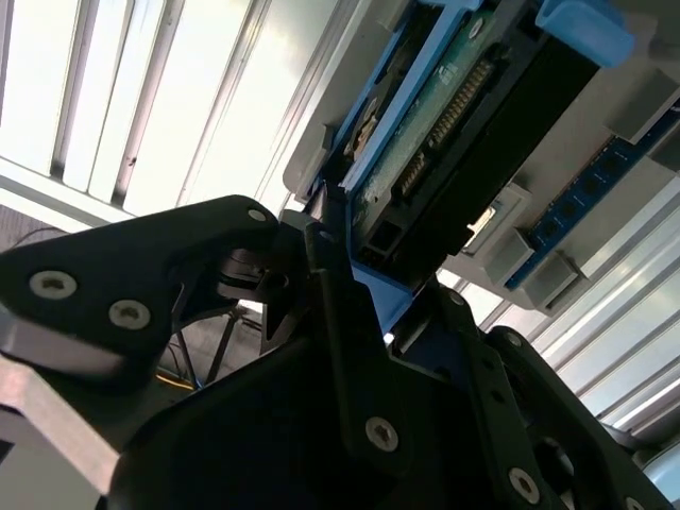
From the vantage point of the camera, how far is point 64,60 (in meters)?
0.23

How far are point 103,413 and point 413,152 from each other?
9.0 cm

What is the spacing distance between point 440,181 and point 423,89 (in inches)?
1.50

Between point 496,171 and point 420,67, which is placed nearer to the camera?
point 496,171

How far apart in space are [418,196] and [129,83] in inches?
8.30

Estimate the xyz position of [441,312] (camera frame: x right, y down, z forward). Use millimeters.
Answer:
(28, 16, 116)

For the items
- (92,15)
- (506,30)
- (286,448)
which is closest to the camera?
(286,448)

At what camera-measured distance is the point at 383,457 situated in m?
0.06

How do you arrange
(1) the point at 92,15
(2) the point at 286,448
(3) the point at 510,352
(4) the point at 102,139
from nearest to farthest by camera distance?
(2) the point at 286,448 → (3) the point at 510,352 → (1) the point at 92,15 → (4) the point at 102,139

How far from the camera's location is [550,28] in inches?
3.26

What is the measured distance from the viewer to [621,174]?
0.23 metres

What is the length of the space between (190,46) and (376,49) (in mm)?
102

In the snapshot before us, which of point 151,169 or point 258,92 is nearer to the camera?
point 258,92

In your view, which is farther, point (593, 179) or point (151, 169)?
point (151, 169)

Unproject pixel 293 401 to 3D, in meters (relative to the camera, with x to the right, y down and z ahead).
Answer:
(-0.008, 0.025, 0.072)

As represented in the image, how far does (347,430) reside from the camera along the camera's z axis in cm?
6.2

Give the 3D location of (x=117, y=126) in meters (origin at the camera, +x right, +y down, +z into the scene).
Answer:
(-0.135, -0.077, 0.255)

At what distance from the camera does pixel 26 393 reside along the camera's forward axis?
63mm

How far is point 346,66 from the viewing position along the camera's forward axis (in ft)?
0.74

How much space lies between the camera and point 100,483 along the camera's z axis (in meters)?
0.06

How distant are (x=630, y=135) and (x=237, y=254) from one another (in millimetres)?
225

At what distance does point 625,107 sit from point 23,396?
0.930 ft

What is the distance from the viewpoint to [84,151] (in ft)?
0.86
